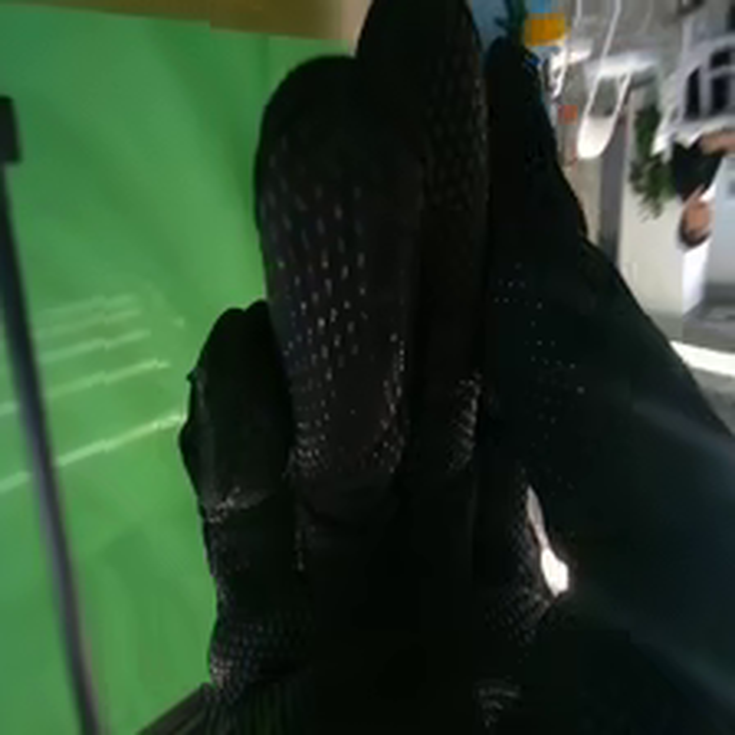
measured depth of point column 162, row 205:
105.2 cm
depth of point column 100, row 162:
96.8 cm
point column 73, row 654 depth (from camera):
35.9 cm
